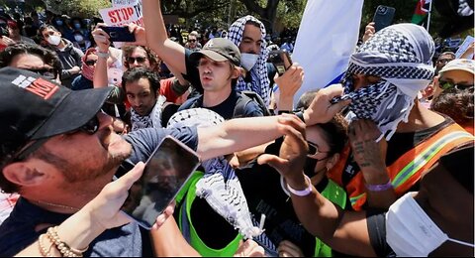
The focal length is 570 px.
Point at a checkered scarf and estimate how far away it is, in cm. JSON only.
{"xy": [219, 177], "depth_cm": 194.4}
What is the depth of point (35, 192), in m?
1.711
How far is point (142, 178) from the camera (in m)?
1.497
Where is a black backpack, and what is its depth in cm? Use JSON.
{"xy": [246, 100], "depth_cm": 254.8}
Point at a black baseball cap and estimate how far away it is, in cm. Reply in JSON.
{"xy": [219, 52], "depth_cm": 259.7}
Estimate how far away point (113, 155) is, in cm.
175.5
